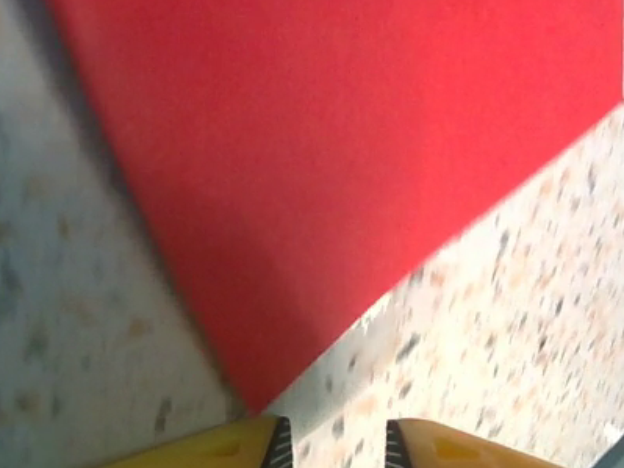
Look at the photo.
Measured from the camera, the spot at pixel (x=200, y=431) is 8.3 cm away.
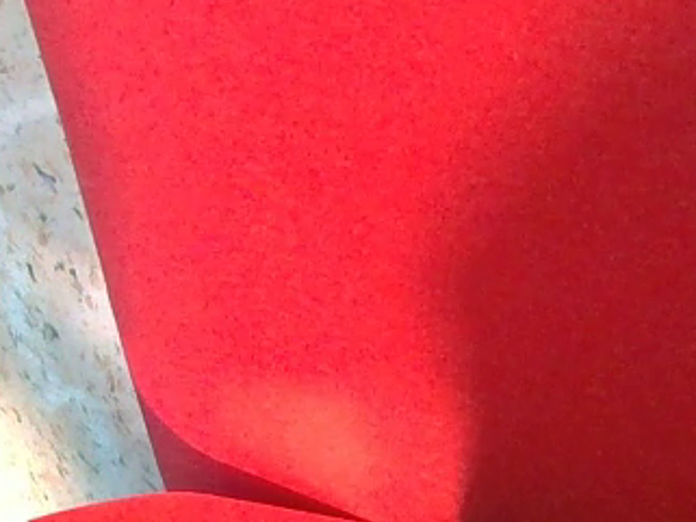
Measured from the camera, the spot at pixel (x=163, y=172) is 10.9 cm away.
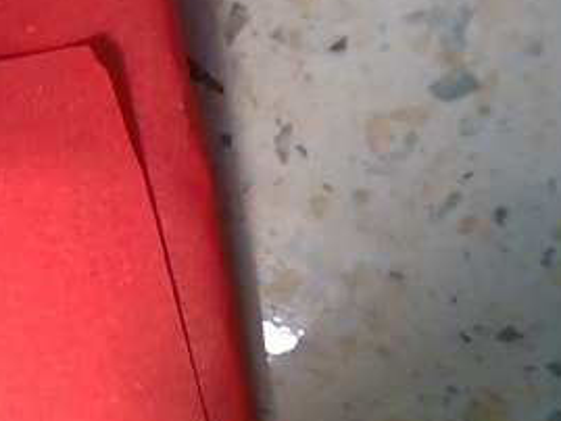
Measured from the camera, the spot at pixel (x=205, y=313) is 7.5 cm away.
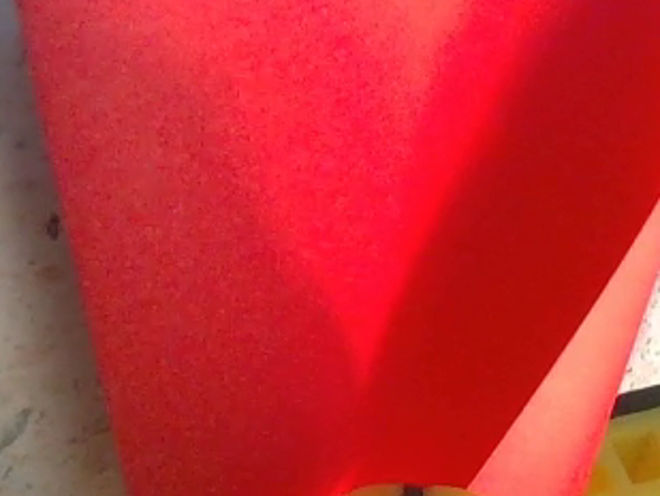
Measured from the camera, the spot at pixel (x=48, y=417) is 7.2 cm away.
